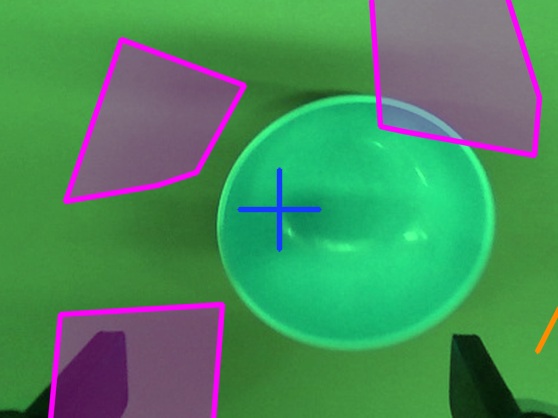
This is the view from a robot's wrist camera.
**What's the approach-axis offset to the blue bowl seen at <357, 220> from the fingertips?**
5.7 inches

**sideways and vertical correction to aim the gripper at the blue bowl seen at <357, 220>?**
right: 1.1 inches; up: 0.1 inches

